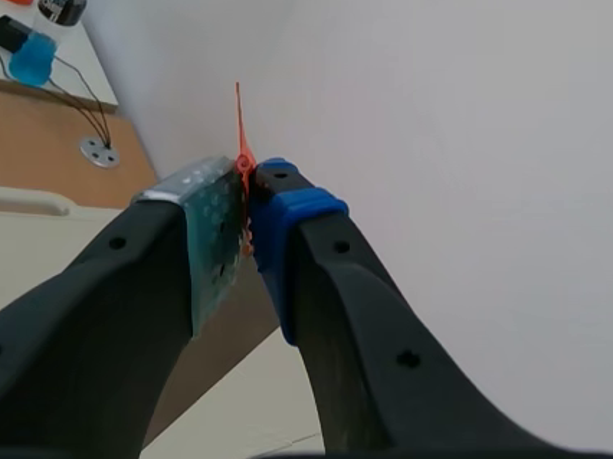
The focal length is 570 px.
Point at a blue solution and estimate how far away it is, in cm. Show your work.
Location: (30, 62)
Endpoints: (22, 82), (45, 36)
Span in pixels = √((45 - 22)² + (82 - 36)²) = 51 px
Real span ≈ 9.2 cm
Distance from the camera = focal length · real span / span in pixels = 570 · 9.2 / 51 = 102.8 cm
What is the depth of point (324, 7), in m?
0.802
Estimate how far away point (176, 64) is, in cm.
103.1
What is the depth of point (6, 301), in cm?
43.0
